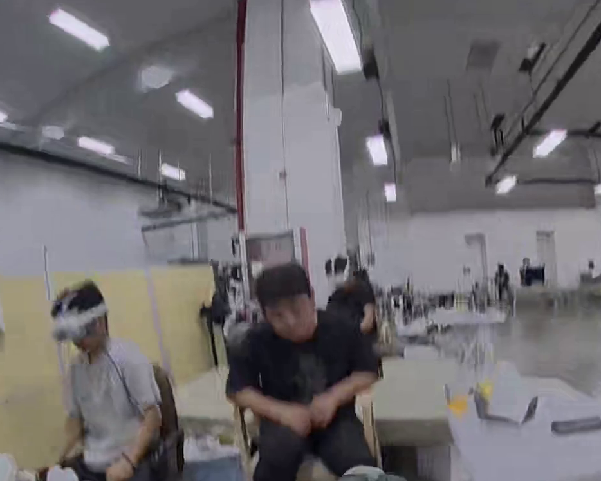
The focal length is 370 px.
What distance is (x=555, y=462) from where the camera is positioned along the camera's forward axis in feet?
1.71

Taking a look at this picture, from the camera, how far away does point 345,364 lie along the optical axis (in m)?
1.36

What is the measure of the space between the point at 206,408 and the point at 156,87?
6.57 m

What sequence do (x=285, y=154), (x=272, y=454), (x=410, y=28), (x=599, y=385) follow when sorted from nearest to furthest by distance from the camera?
(x=272, y=454) < (x=599, y=385) < (x=285, y=154) < (x=410, y=28)

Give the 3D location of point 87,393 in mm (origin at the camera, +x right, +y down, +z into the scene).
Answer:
(-948, 587, 1338)

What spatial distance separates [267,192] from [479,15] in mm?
4390

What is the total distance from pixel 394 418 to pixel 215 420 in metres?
0.95

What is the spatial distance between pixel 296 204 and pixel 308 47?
2039mm

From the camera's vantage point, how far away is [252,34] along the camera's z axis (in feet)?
14.86

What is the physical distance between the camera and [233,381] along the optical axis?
1.34 m

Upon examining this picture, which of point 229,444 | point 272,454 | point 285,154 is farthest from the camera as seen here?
point 285,154

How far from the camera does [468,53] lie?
579.9 centimetres

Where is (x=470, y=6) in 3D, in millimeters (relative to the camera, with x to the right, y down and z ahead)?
(2321, -3781, 4609)

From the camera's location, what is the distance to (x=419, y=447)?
1452 millimetres

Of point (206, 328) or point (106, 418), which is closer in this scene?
point (106, 418)

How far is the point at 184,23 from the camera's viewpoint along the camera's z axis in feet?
16.84

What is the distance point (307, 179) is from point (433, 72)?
4338 millimetres

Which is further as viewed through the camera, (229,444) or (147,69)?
(147,69)

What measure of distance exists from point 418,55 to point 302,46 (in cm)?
288.2

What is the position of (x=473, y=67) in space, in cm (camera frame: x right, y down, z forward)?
(312.5, -355.5, 622.1)

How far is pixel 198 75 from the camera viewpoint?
6505 millimetres

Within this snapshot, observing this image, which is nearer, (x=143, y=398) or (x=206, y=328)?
(x=143, y=398)

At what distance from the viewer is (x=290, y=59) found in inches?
171.50
